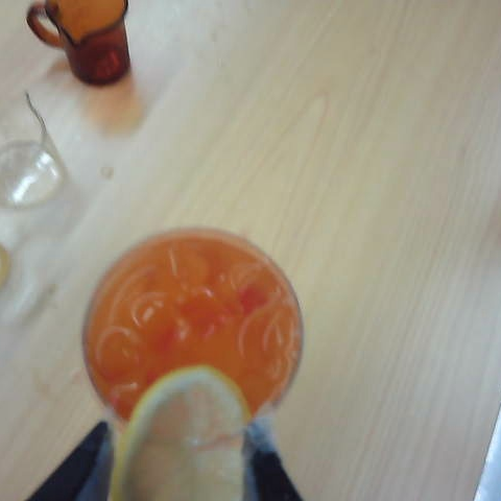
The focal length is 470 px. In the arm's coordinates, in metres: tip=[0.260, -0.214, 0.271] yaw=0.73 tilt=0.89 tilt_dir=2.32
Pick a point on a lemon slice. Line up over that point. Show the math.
Lemon slice: pixel (180, 448)
Going straight down, the gripper lands at: (185, 441)
Offset right in the picture ≈ -0.001 m
Offset up in the picture ≈ -0.001 m
Picture right, in the arm's axes = (cos(yaw), sin(yaw)) = (cos(0.73), sin(0.73)) = (0.745, 0.667)
Picture up, in the arm's axes = (-sin(yaw), cos(yaw)) = (-0.667, 0.745)
Move = offset right × picture right + offset up × picture up = -0.001 × (0.745, 0.667) + (-0.001) × (-0.667, 0.745) = (0.000, -0.001) m
Target = tip + move = (0.260, -0.214) + (0.000, -0.001) = (0.260, -0.215) m
Length of the move = √(0.000² + (-0.001)²) = 0.001 m
Lined up before moving (within 0.02 m)? 0.001 < 0.02, so yes
